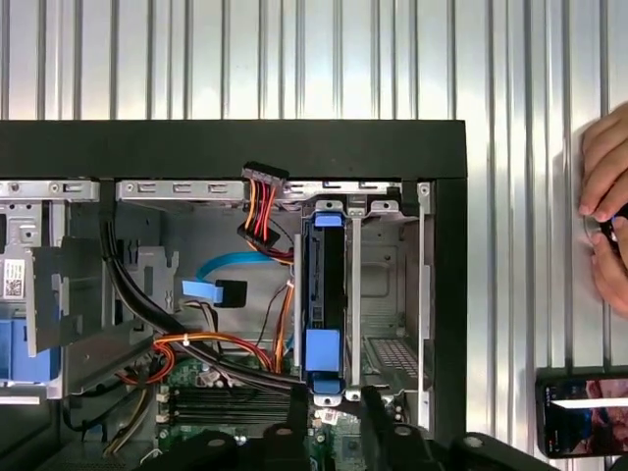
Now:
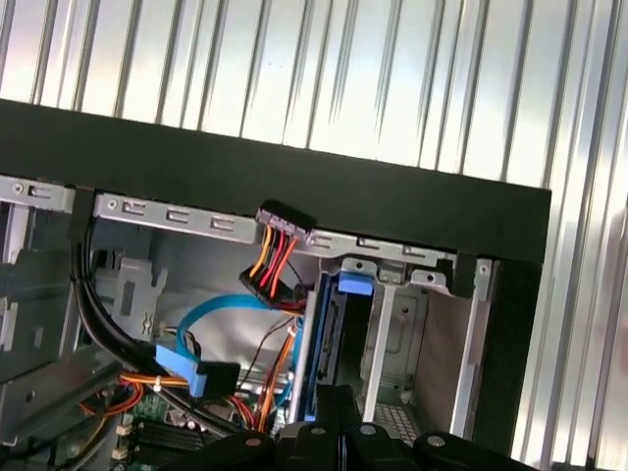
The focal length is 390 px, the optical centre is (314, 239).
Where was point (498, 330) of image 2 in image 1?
[442, 233]
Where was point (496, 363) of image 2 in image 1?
[444, 259]
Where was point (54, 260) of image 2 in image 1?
[87, 246]
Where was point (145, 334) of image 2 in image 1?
[168, 308]
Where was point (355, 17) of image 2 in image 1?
[304, 13]
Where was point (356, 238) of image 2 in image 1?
[322, 182]
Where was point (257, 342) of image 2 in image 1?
[265, 307]
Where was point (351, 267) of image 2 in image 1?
[323, 207]
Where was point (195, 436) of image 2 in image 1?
[225, 393]
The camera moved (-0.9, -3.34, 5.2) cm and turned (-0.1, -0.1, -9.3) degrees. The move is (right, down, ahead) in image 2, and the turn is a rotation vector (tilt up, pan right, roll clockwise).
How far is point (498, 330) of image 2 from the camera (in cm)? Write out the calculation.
Same point in image 1: (442, 233)
Lens distortion: small
With the camera's turn undone = (442, 233) rotated by (0.1, 0.1, 9.3) degrees = (442, 253)
Disparity in y = 253 - 330 = -77 px
Pixels from centre = 253 - 239 = 14 px
Depth = (focal length * move down - pixels from centre * move ahead) / disparity = (390 * (-3.34) - 14 * 5.2) / (-77) = (-1302.6 - 72.8) / (-77) = -1375.4 / (-77) = 17.9 cm
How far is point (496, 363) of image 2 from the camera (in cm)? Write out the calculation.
Same point in image 1: (444, 259)
Lens distortion: small
With the camera's turn undone = (444, 259) rotated by (0.1, 0.1, 9.3) degrees = (440, 279)
Disparity in y = 279 - 363 = -84 px
Pixels from centre = 279 - 239 = 40 px
Depth = (focal length * move down - pixels from centre * move ahead) / disparity = (390 * (-3.34) - 40 * 5.2) / (-84) = (-1302.6 - 208) / (-84) = -1510.6 / (-84) = 18.0 cm
